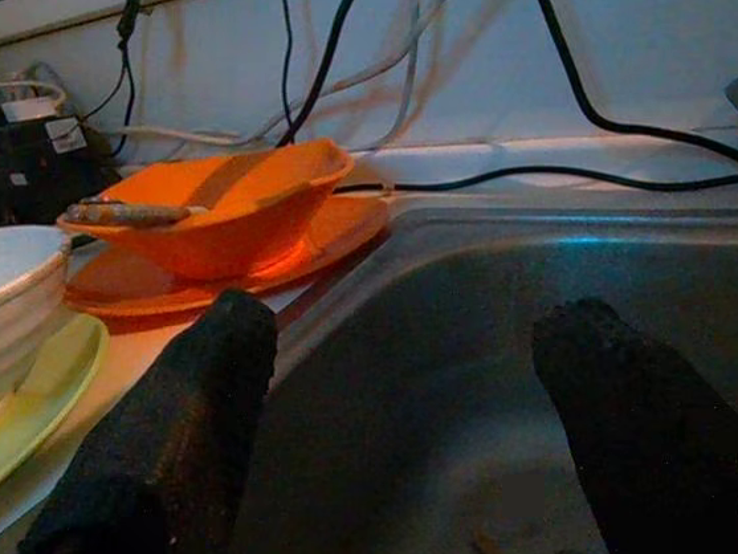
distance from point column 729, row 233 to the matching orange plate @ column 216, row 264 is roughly 30.4 centimeters
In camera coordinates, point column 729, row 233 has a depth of 30.2 centimeters.
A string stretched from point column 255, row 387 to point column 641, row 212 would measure 32.3 centimeters.
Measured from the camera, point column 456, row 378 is 35.6 centimeters away.
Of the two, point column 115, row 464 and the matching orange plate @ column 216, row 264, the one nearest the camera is point column 115, row 464.
